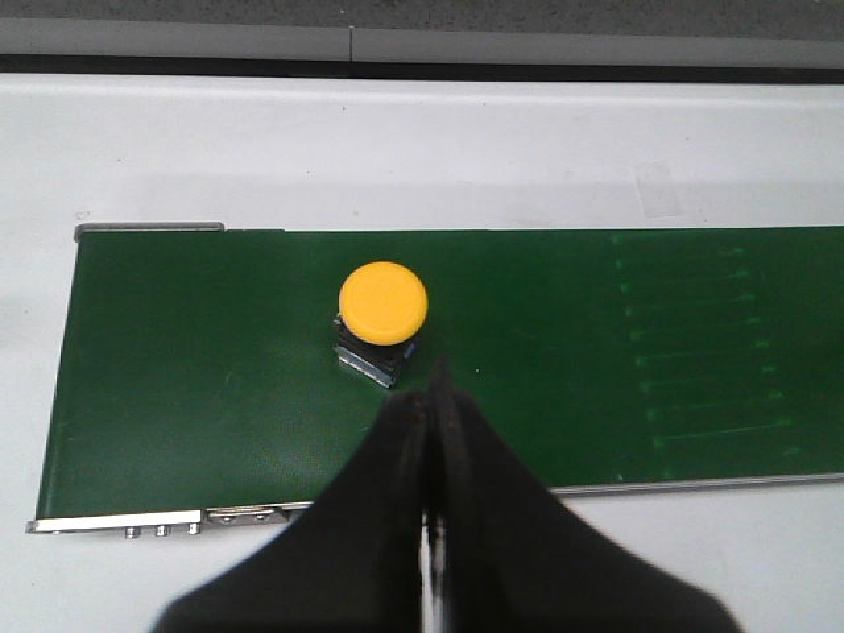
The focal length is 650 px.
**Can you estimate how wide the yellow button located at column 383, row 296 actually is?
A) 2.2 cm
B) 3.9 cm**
B) 3.9 cm

